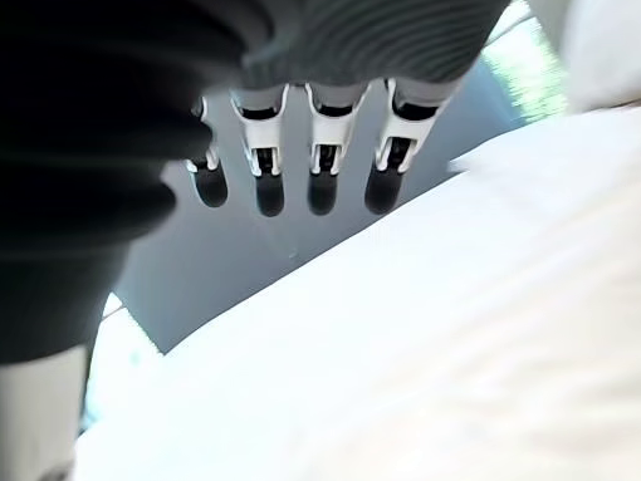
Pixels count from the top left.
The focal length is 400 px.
What is the depth value of pixel (275, 27)?
A) 35 millimetres
B) 68 millimetres
B
Would you say pixel (47, 378) or pixel (370, 72) is farther from the camera?
A) pixel (47, 378)
B) pixel (370, 72)
B
I'm trying to tell which is farther from the camera, pixel (499, 337) or pixel (620, 383).
A) pixel (620, 383)
B) pixel (499, 337)
B
What's the distance to pixel (406, 161) from the camera position?
A) 269 millimetres
B) 103 millimetres
C) 166 millimetres
C
How far is pixel (64, 273) from where the picture was taken?
A) 115 millimetres
B) 60 millimetres
B
Any idea how far pixel (47, 378) is from pixel (370, 72)?
A) 53 millimetres
B) 90 millimetres
B
